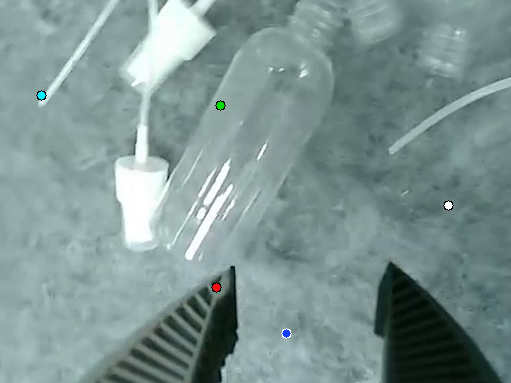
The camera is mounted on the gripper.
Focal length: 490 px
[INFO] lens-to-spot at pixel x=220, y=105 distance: 7.6 inches.
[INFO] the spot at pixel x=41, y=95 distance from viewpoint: 8.0 inches.
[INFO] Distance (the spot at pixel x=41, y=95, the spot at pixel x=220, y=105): 2.9 inches.
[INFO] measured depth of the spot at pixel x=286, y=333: 8.4 inches.
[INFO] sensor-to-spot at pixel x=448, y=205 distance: 7.5 inches.
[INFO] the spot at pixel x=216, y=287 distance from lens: 4.8 inches.
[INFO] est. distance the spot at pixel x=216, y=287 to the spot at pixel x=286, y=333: 4.1 inches.
